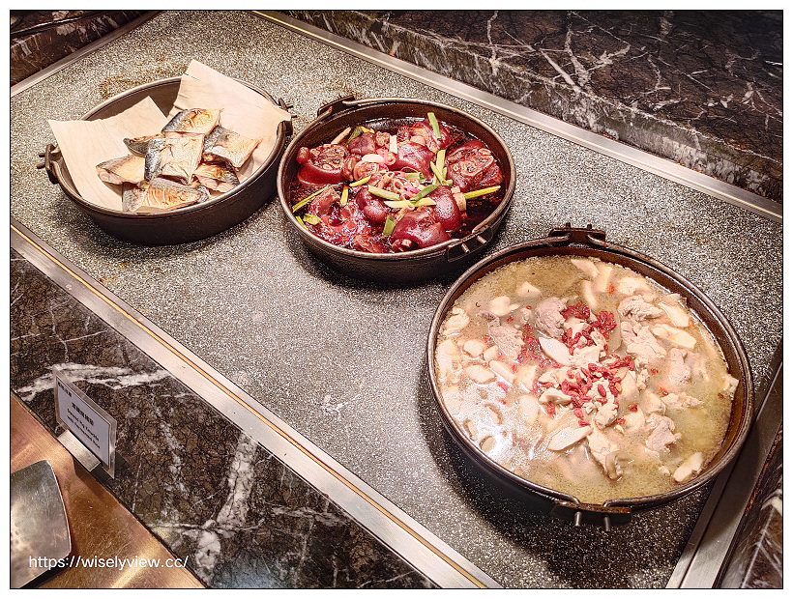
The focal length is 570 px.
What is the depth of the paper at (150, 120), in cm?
92.4
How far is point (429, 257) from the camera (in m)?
0.846
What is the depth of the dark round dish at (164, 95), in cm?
93.9
